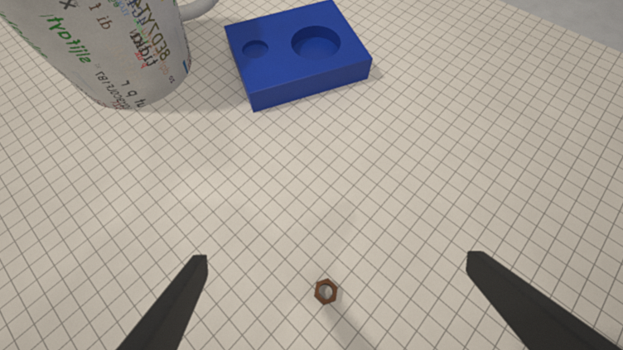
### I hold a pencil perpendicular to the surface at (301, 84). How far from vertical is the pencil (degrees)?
Approximately 90 deg

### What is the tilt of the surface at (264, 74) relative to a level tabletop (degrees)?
Approximately 0 deg

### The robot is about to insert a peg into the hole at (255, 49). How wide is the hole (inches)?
Approximately 0.7 in

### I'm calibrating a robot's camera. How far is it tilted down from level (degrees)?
Approximately 64 deg

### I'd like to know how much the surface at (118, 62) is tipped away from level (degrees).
Approximately 86 deg

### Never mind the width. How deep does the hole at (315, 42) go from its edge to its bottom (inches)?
Approximately 0.4 in

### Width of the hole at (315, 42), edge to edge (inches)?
Approximately 1.2 in

